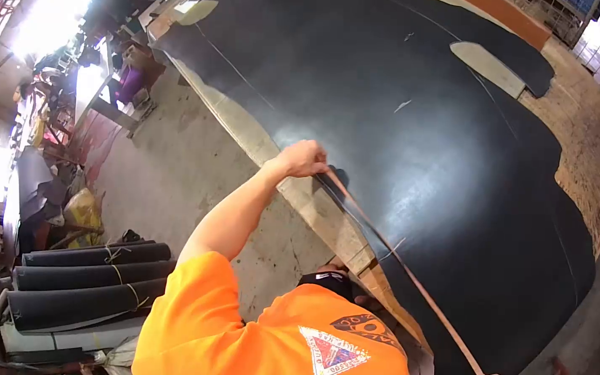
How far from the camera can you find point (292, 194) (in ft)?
2.188

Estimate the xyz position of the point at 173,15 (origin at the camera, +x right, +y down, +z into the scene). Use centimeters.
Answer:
(-79.2, -104.2, 117.5)

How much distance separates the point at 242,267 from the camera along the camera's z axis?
5.116 feet

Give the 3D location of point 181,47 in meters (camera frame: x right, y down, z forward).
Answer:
(-0.571, -0.657, 0.999)

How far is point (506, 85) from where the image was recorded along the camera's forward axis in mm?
550

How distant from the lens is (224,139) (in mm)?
1778

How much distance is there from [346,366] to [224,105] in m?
0.807

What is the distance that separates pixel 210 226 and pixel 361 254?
0.358 metres

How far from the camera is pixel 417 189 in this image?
1.851 ft

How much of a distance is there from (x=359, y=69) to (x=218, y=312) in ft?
2.292

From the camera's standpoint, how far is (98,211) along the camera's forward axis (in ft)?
7.170

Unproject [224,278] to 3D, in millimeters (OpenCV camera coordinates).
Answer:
(-93, 110, 292)

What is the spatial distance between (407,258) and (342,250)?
0.157 meters

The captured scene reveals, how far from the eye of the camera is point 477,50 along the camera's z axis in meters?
0.598

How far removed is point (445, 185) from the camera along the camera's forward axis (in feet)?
1.841

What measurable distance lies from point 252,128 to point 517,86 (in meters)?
0.846

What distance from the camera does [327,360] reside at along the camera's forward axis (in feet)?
0.651

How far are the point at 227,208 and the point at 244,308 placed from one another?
4.549ft
